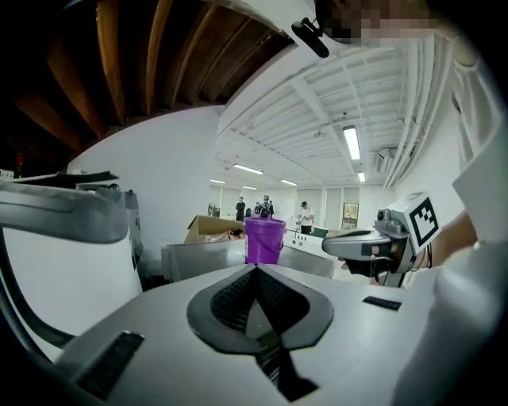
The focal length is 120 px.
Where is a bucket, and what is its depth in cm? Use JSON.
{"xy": [265, 239], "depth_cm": 39.4}
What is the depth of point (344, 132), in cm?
135.3
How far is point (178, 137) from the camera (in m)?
1.177
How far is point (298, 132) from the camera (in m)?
2.154
